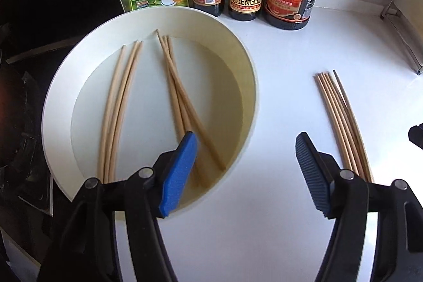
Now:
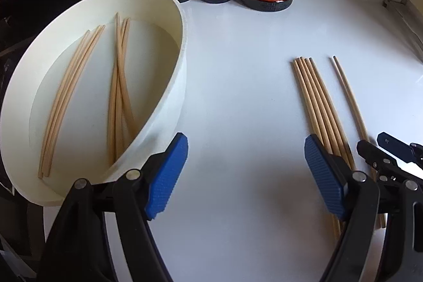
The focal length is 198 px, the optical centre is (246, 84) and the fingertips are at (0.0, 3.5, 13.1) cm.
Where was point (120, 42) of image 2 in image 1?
[169, 57]
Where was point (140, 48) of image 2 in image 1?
[189, 64]
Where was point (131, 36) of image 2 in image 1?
[176, 53]
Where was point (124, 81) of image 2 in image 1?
[186, 95]
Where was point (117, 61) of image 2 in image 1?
[171, 75]
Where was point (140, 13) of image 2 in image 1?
[182, 31]
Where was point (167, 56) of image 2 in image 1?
[220, 73]
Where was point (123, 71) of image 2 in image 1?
[182, 86]
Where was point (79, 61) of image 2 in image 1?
[125, 74]
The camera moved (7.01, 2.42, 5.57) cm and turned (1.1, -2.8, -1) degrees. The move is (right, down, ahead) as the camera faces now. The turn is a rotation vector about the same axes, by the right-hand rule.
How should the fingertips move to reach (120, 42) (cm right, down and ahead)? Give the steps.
Same point in image 1: (169, 57)
Lens distortion: too large to triangulate
Estimated depth ≈ 21.8 cm
Right of the camera ≈ -16.6 cm
Down from the camera ≈ -5.6 cm
From the fingertips = (right, down, depth) - fingertips = (-16.6, -5.6, 21.8) - (0.0, 3.5, 13.1) = (-16.6, -9.1, 8.7) cm
Is that point where the fingertips would close? no
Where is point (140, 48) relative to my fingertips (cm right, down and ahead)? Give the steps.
Same point in image 1: (189, 64)
Lens distortion: too large to triangulate
Estimated depth ≈ 22.7 cm
Right of the camera ≈ -13.8 cm
Down from the camera ≈ -4.7 cm
From the fingertips = (right, down, depth) - fingertips = (-13.8, -4.7, 22.7) - (0.0, 3.5, 13.1) = (-13.8, -8.2, 9.6) cm
Is that point where the fingertips would close? no
